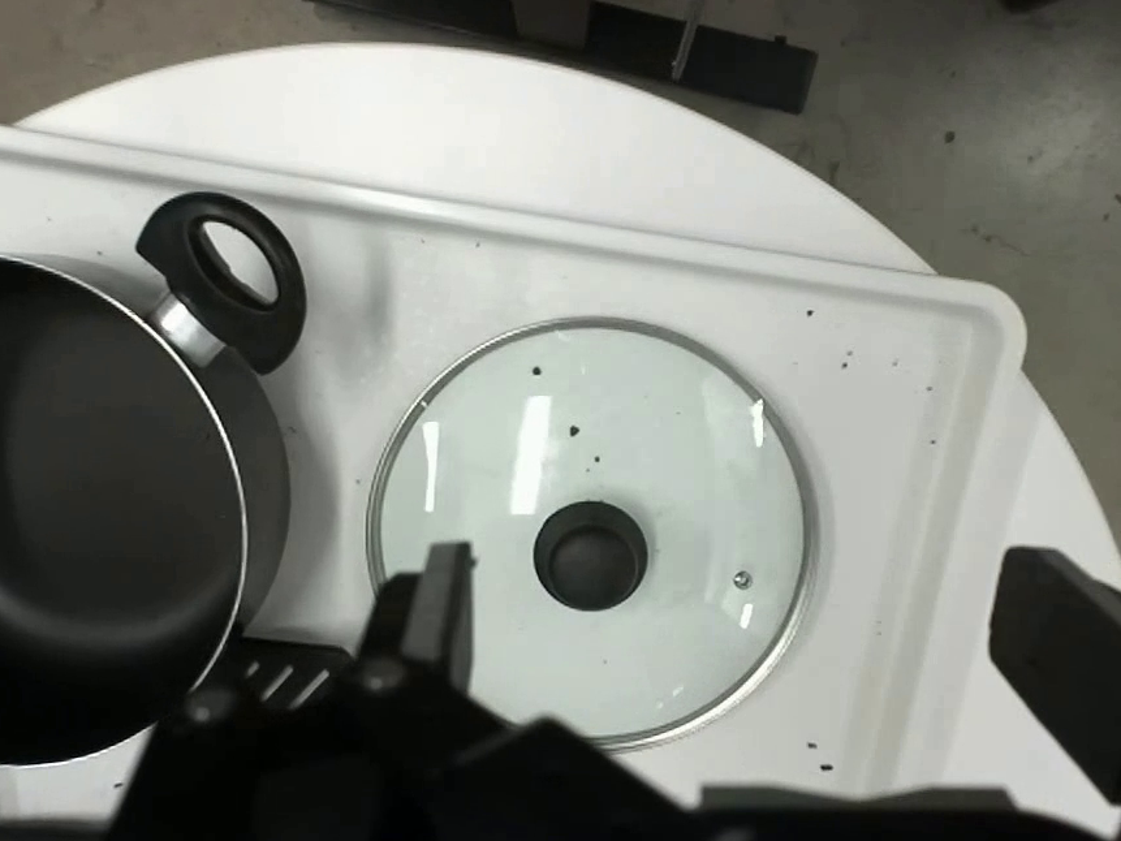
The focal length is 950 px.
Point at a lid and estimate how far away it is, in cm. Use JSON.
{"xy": [587, 417], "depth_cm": 52.3}
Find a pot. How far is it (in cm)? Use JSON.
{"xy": [3, 508], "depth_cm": 55.7}
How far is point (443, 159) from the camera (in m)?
0.500
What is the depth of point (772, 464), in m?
0.519
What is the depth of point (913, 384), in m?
0.505
